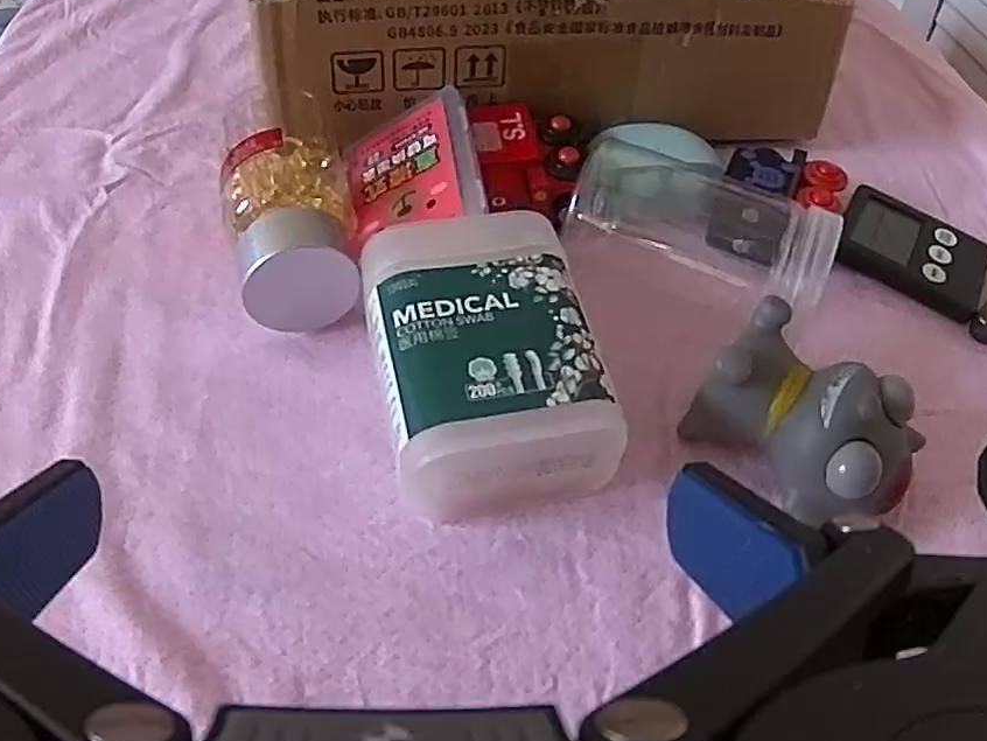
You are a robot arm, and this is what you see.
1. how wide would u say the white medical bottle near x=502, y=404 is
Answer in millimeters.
Somewhere near 60 mm.
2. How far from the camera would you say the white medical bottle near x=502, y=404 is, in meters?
Its depth is about 0.225 m.
